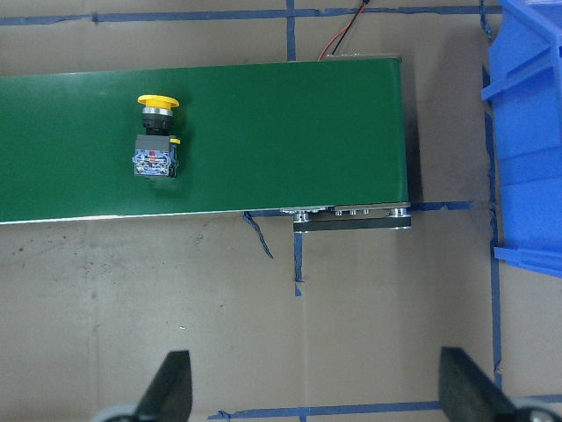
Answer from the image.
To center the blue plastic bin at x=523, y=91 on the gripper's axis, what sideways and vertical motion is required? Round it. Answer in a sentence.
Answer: The in-plane displacement from the gripper axis to the blue plastic bin at x=523, y=91 amounts to 0.24 m right and 0.15 m up.
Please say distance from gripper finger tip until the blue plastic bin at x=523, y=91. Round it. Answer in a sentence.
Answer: The straight-line distance between the gripper tips and the blue plastic bin at x=523, y=91 is 0.40 m.
